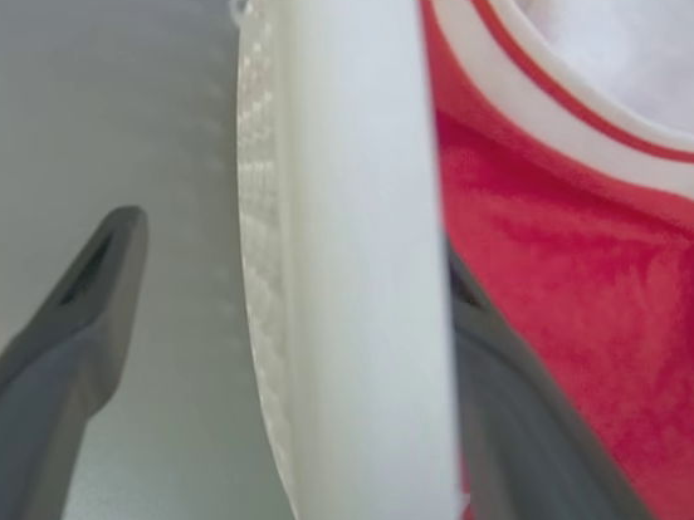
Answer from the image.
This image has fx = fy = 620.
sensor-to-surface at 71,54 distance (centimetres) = 16.3
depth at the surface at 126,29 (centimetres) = 16.7
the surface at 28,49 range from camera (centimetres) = 15.8
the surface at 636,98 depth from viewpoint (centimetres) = 12.2
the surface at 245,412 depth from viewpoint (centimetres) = 20.0
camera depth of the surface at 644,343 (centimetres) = 14.4
